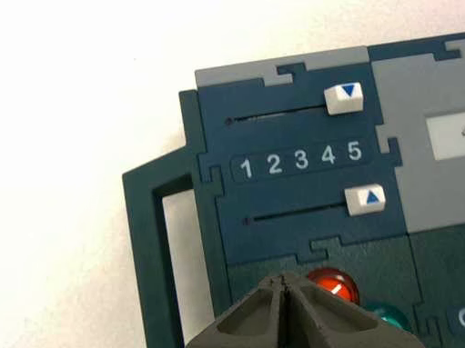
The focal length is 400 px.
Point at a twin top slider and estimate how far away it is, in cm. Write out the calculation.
Location: (343, 96)
Opposite edges: (326, 101), (363, 95)
Size in the image = sqrt((363 - 326)^2 + (101 - 95)^2) = 37 px
Physical size ≈ 2.0 cm
Depth = focal length * physical size / size in the image = 400 * 2.0 / 37 = 21.6 cm
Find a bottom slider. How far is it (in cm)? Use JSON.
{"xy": [366, 199], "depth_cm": 20.6}
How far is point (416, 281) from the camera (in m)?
0.210
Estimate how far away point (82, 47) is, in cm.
30.7
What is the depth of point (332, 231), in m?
0.211
